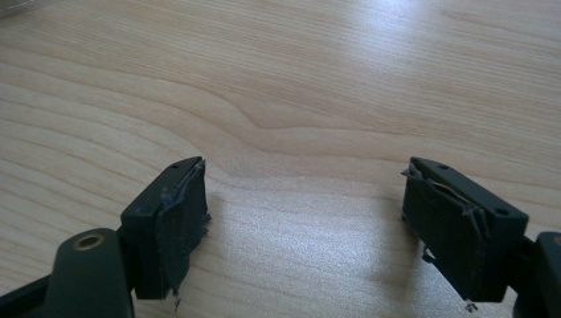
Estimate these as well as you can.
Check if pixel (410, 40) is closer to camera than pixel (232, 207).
No.
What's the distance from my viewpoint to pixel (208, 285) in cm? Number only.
9.6
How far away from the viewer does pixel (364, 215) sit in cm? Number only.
10.7
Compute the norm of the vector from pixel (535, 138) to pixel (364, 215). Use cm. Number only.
8.5
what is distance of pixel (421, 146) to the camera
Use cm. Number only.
12.1
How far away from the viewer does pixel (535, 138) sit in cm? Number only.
12.3
